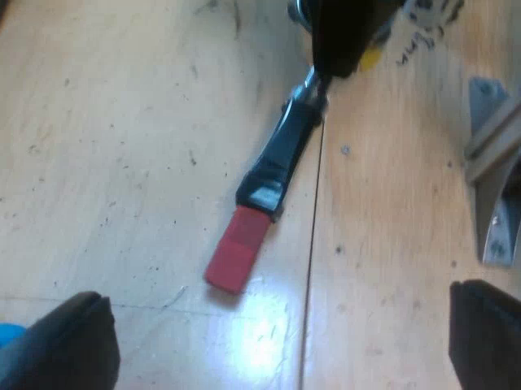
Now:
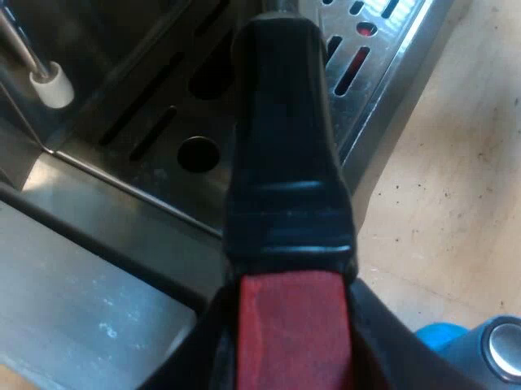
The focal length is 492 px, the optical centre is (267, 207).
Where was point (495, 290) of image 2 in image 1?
[47, 271]
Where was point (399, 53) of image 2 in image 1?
out of view
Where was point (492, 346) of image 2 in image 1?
out of view
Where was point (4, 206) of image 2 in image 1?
out of view
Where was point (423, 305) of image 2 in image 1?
out of view
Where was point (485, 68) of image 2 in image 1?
[35, 50]
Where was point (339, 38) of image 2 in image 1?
out of view
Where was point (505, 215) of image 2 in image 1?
[56, 196]
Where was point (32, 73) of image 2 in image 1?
out of view
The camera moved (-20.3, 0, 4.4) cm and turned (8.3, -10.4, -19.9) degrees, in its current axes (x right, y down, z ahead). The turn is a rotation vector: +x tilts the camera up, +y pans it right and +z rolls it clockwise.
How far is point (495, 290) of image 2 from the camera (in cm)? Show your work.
Match in image 1: (47, 271)
Lens distortion: small
Without the rotation = (47, 271) rotated by (-8.3, 10.4, 19.9) degrees = (123, 276)
Parallax in x = 123 - 495 = -372 px
Pixels from centre = 123 - 267 = -144 px
Depth = (focal length × move right - pixels from centre × move ahead) / parallax = (492 × (-20.3) - (-144) × 4.4) / (-372) = (-9987.6 - (-633.6)) / (-372) = -9354 / (-372) = 25.1 cm
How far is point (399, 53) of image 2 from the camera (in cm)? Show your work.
Match in image 1: out of view, so can't triangulate
Depth by eye ≈ 25.8 cm
